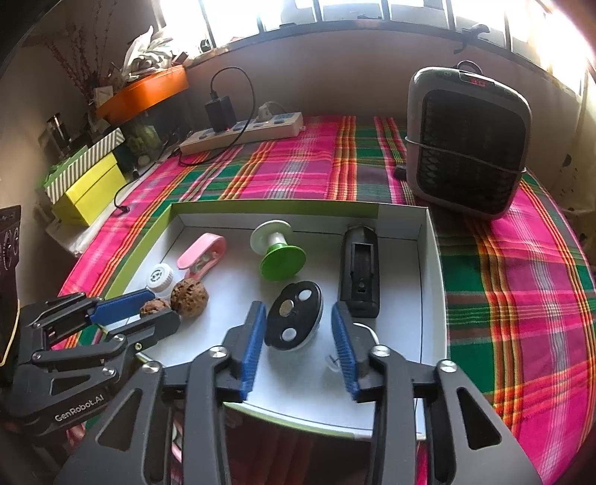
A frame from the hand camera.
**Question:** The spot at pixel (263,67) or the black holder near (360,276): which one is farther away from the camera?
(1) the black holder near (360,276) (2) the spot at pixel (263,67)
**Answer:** 2

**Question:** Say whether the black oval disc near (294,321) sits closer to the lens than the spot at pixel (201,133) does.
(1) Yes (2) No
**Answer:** 1

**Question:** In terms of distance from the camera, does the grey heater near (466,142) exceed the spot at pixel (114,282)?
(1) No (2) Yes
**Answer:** 1

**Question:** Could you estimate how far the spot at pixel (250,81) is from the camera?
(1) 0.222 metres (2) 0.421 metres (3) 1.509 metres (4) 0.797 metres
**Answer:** 2

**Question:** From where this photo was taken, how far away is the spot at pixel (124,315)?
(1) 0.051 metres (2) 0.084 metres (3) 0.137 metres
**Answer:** 3

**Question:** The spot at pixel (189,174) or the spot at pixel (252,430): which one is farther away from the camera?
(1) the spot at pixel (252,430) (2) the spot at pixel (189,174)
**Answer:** 2

